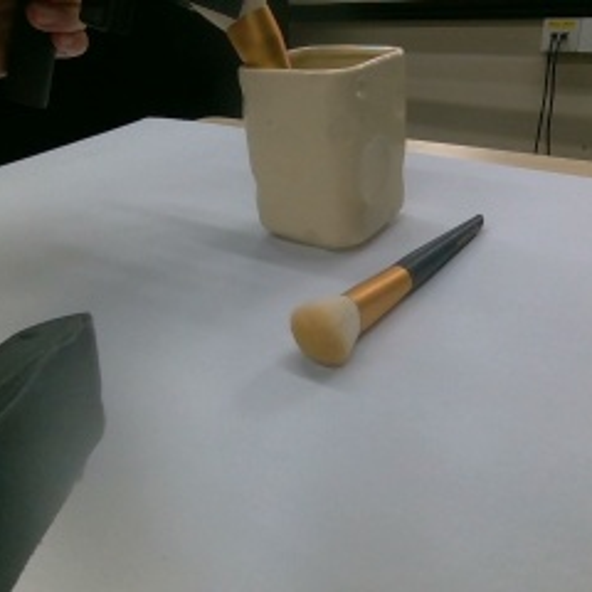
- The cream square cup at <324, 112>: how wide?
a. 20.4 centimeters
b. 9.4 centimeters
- b
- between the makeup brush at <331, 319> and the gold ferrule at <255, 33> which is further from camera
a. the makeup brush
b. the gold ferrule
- b
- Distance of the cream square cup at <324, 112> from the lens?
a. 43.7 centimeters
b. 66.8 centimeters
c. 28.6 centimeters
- c
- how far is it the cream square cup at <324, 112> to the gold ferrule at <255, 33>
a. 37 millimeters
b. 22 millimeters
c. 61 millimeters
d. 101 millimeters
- c
